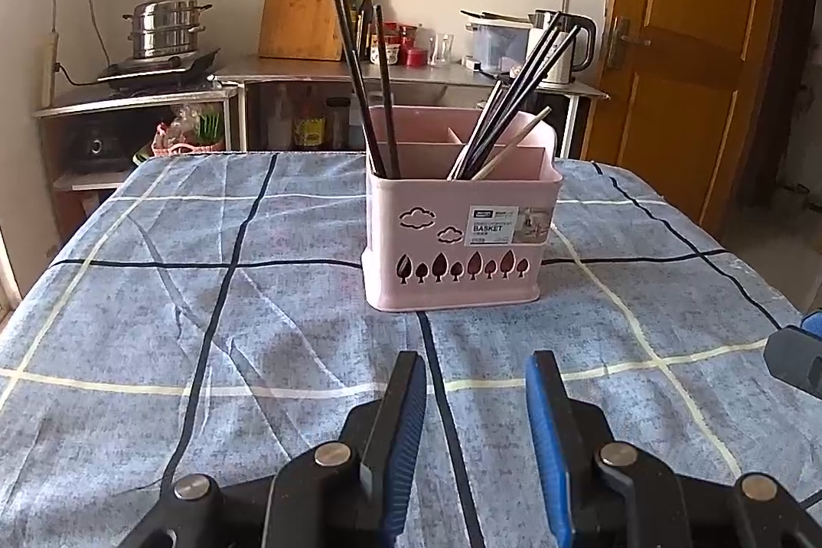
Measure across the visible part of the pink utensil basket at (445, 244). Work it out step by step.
Physical span ≈ 14.4 cm
Edges: (367, 206), (551, 217)
Span in the image = √((551 - 367)² + (217 - 206)²) = 184 px
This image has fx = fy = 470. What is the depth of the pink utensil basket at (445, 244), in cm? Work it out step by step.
Distance from the camera = focal length · physical span / span in the image = 470 · 14.4 / 184 = 36.8 cm
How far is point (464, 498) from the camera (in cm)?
22.6
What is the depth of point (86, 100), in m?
0.999
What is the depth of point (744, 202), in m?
2.929
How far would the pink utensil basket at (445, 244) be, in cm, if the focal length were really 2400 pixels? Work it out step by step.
Distance from the camera = focal length · physical span / span in the image = 2400 · 14.4 / 184 = 187.8 cm
